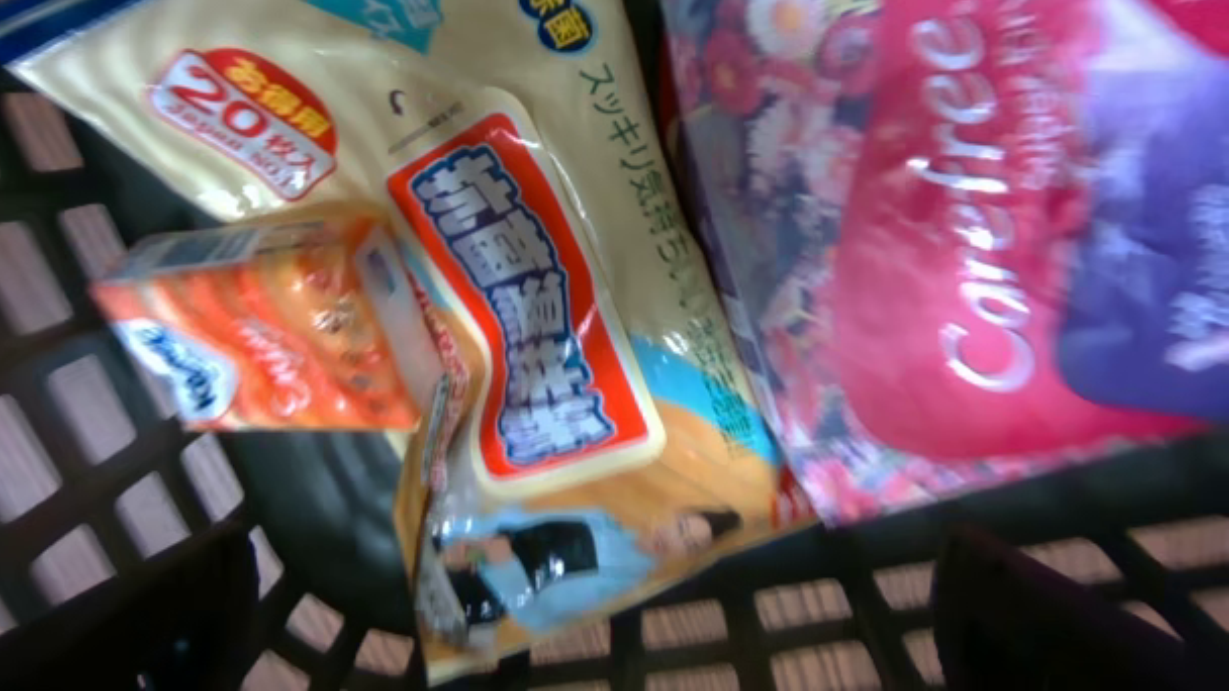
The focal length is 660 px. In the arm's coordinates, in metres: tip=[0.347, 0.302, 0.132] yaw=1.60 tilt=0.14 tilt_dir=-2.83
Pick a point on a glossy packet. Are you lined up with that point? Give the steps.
Glossy packet: pixel (912, 112)
Spot straight below the gripper: (593, 388)
Gap right in the picture: about 0.058 m
Gap up in the picture: about 0.062 m
Picture right, in the arm's axes = (cos(yaw), sin(yaw)) = (cos(1.60), sin(1.60)) = (-0.029, 1.000)
Picture up, in the arm's axes = (-sin(yaw), cos(yaw)) = (-1.000, -0.029)
Move = gap right * picture right + gap up * picture up = 0.058 * (-0.029, 1.000) + 0.062 * (-1.000, -0.029) = (-0.064, 0.056) m
Goal = tip + move = (0.347, 0.302) + (-0.064, 0.056) = (0.283, 0.358) m
Length of the move = sqrt((-0.064)^2 + 0.056^2) = 0.085 m
Lined up (within 0.02 m)? 0.085 >= 0.02, so no
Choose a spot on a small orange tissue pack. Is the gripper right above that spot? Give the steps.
Small orange tissue pack: pixel (261, 310)
Spot straight below the gripper: (593, 388)
Gap right in the picture: about -0.080 m
Gap up in the picture: about 0.016 m
Picture right, in the arm's axes = (cos(yaw), sin(yaw)) = (cos(1.60), sin(1.60)) = (-0.029, 1.000)
Picture up, in the arm's axes = (-sin(yaw), cos(yaw)) = (-1.000, -0.029)
Move = gap right * picture right + gap up * picture up = -0.080 * (-0.029, 1.000) + 0.016 * (-1.000, -0.029) = (-0.014, -0.080) m
Goal = tip + move = (0.347, 0.302) + (-0.014, -0.080) = (0.333, 0.222) m
Length of the move = sqrt((-0.014)^2 + (-0.080)^2) = 0.081 m
Lined up (within 0.02 m)? 0.081 >= 0.02, so no
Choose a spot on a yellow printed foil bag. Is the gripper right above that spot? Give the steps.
Yellow printed foil bag: pixel (417, 87)
Spot straight below the gripper: (593, 388)
Gap right in the picture: about -0.038 m
Gap up in the picture: about 0.066 m
Picture right, in the arm's axes = (cos(yaw), sin(yaw)) = (cos(1.60), sin(1.60)) = (-0.029, 1.000)
Picture up, in the arm's axes = (-sin(yaw), cos(yaw)) = (-1.000, -0.029)
Move = gap right * picture right + gap up * picture up = -0.038 * (-0.029, 1.000) + 0.066 * (-1.000, -0.029) = (-0.065, -0.040) m
Goal = tip + move = (0.347, 0.302) + (-0.065, -0.040) = (0.282, 0.262) m
Length of the move = sqrt((-0.065)^2 + (-0.040)^2) = 0.076 m
Lined up (within 0.02 m)? 0.076 >= 0.02, so no
